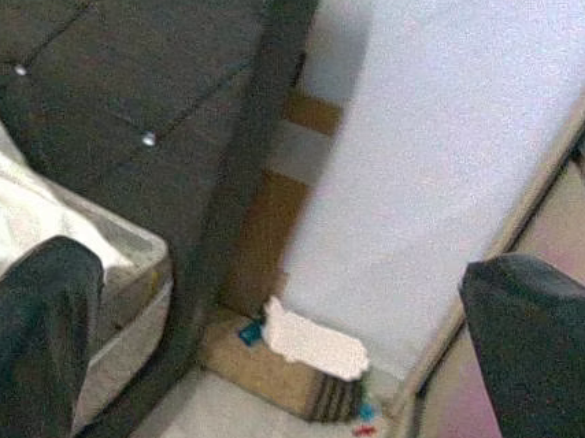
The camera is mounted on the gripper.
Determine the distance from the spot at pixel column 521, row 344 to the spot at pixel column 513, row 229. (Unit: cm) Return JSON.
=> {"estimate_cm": 114.6}
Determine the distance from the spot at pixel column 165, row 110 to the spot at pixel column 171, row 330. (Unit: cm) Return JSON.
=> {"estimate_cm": 40.7}
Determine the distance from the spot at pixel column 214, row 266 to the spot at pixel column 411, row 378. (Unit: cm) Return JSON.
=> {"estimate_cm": 59.8}
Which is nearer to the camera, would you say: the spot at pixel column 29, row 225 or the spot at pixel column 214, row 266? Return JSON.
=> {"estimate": "spot at pixel column 29, row 225"}
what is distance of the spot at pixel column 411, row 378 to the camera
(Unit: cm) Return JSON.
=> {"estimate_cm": 134.6}
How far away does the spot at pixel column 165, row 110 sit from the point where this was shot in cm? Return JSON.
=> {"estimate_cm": 87.8}
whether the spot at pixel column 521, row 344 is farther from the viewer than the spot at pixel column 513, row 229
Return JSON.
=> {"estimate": false}
